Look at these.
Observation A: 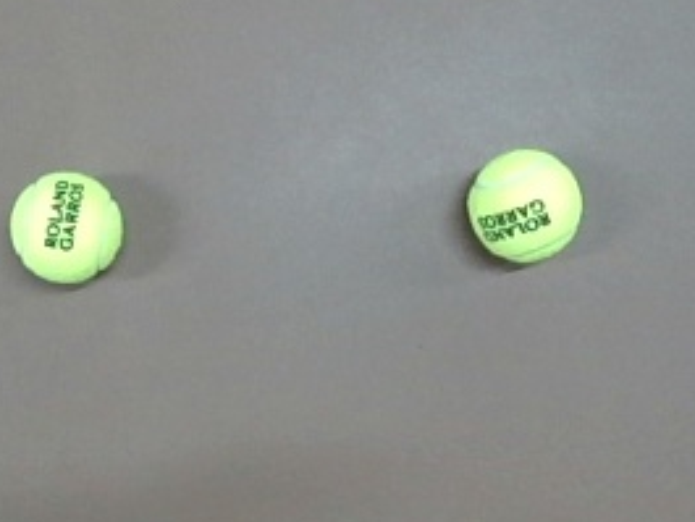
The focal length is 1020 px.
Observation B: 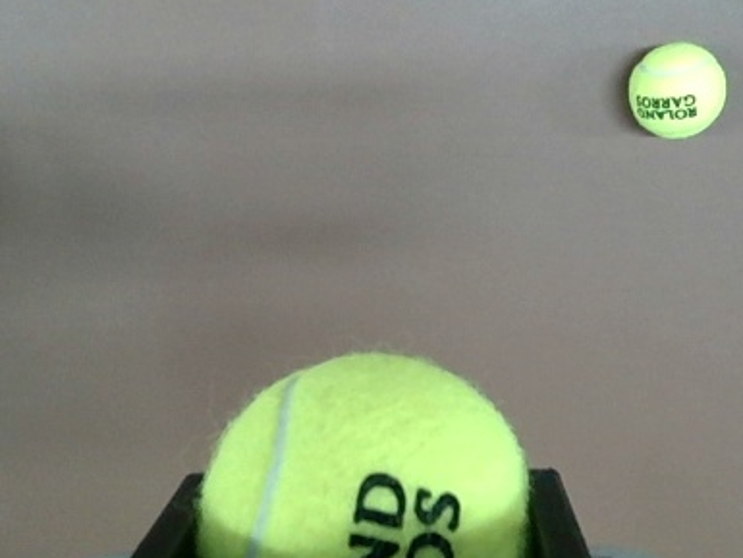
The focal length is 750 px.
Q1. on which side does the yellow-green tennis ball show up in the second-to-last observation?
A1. left

